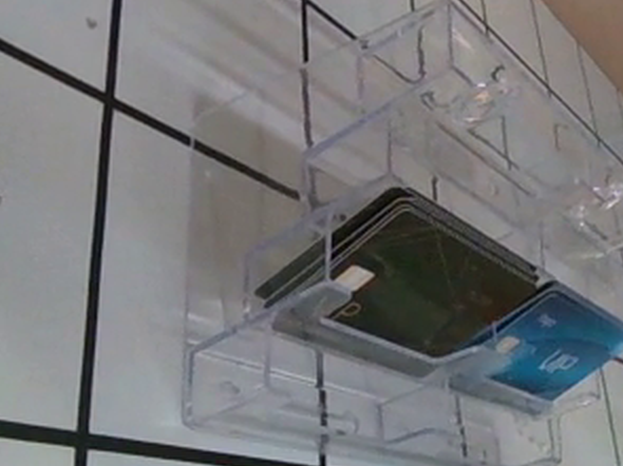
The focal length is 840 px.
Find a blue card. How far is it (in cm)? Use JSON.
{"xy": [558, 338], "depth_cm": 32.0}
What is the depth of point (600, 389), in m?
0.52
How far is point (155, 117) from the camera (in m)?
0.27
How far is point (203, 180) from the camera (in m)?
0.28
